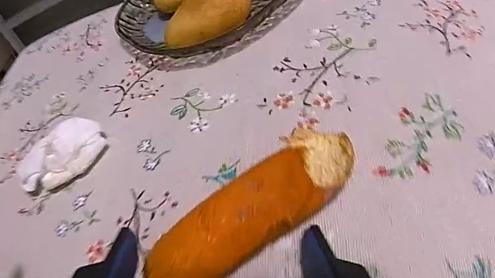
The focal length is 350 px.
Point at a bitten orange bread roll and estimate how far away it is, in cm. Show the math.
Position in the image: (289, 185)
Edge pixels: (222, 188), (266, 244)
Span in the image = √((266 - 222)² + (244 - 188)²) = 71 px
Actual span ≈ 2.4 cm
Distance = focal length × actual span / span in the image = 350 × 2.4 / 71 = 11.8 cm
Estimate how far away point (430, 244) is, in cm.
10.1
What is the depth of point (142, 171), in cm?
16.8
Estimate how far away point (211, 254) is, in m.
0.109
